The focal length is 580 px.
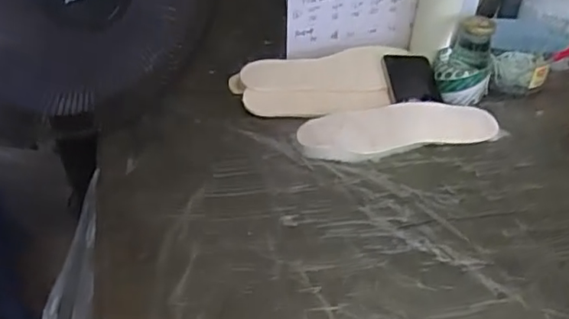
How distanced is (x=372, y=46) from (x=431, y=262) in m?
0.43

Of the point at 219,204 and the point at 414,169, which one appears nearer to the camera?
the point at 219,204

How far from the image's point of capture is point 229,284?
570 mm

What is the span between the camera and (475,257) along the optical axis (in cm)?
62.0

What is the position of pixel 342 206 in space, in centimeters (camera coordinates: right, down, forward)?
(6.7, 5.5, 67.7)

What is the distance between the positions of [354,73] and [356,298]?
1.290ft

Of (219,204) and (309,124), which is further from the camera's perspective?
(309,124)

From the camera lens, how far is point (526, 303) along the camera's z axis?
571 millimetres

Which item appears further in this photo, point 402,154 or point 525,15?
point 525,15

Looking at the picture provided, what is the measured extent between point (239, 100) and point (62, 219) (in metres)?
0.43

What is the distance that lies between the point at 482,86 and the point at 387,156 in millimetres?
222

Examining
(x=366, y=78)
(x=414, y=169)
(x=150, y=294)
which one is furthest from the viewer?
(x=366, y=78)

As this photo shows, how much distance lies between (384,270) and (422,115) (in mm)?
278

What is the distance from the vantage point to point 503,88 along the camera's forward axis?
88.7cm

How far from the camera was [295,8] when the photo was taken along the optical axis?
0.88m

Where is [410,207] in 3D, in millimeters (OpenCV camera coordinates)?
(147, 56, 680)

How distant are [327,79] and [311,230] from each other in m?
0.29

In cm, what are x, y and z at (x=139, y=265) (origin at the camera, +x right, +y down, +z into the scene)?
(-14.8, 10.8, 59.3)

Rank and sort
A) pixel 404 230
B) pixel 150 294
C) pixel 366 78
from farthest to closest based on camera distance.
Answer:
pixel 366 78, pixel 404 230, pixel 150 294

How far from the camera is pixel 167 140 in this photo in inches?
29.88

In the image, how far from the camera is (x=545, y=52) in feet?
2.83

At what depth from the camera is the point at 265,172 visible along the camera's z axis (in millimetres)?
727

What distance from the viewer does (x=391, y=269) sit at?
1.980ft
